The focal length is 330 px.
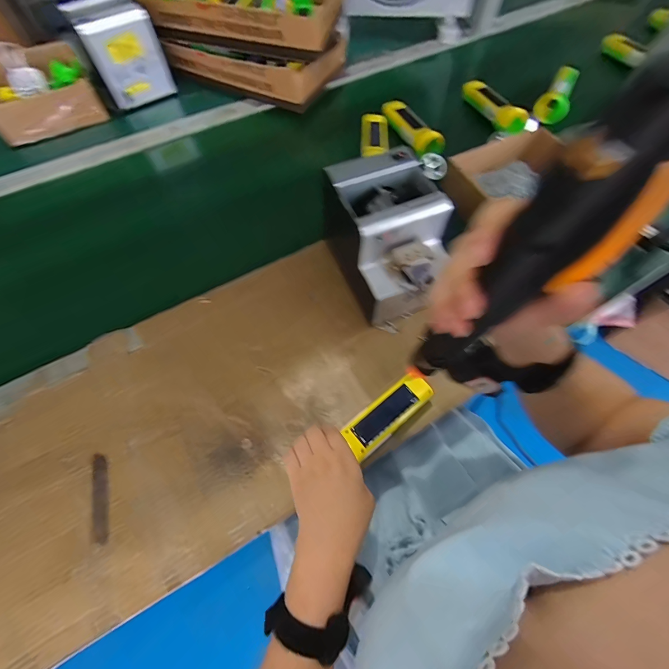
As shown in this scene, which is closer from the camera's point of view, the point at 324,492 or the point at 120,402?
the point at 324,492

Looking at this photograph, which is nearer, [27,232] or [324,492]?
[324,492]

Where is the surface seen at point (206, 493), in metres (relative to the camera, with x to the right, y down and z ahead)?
(-0.153, 0.191, 0.397)

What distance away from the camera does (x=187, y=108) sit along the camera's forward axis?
771 mm

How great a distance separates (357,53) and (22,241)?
0.929 meters

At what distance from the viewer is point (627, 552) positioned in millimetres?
176

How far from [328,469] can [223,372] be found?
0.686 ft

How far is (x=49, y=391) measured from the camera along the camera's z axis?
0.444 m

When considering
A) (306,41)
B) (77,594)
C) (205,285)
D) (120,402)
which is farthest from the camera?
(205,285)

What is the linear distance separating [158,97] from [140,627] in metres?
1.546

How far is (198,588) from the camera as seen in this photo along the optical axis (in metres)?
1.247

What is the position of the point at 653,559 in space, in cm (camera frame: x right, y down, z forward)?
(16.2, 11.4, 16.8)

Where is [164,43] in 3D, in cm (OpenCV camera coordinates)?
(-35.6, -60.9, 69.5)

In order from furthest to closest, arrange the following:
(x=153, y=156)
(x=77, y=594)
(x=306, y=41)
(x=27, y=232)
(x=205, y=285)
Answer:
(x=205, y=285), (x=153, y=156), (x=27, y=232), (x=306, y=41), (x=77, y=594)

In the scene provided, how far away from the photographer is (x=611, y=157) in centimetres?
13.0

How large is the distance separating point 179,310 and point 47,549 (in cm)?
31.5

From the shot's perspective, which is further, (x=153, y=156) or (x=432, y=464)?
(x=153, y=156)

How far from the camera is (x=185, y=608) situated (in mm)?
1202

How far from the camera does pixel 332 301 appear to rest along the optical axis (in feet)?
1.696

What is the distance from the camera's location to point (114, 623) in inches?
13.39

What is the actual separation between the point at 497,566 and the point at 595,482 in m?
0.091

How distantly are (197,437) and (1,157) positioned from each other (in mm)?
779

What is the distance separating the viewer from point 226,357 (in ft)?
1.550
